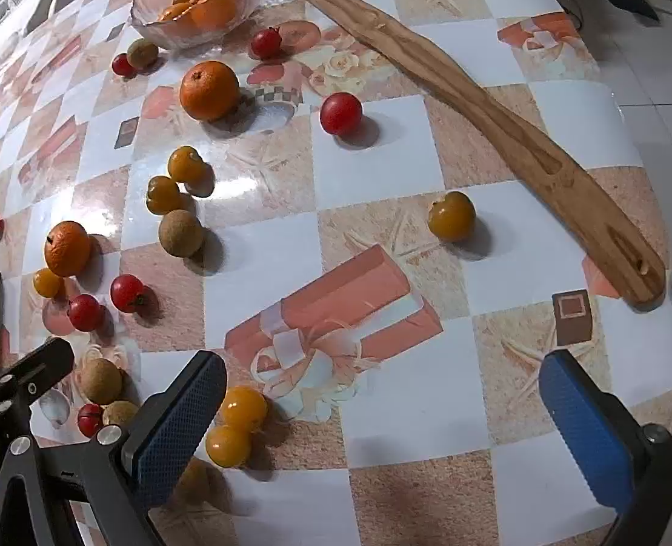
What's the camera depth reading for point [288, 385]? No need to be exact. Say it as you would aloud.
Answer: seventeen centimetres
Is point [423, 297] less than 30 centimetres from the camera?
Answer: yes
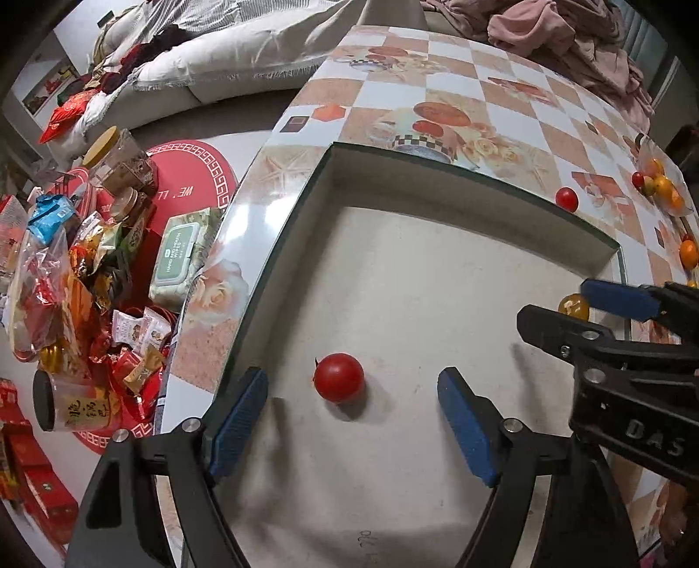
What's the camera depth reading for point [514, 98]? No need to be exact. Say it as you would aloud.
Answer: twenty-one centimetres
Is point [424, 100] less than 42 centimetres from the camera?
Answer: yes
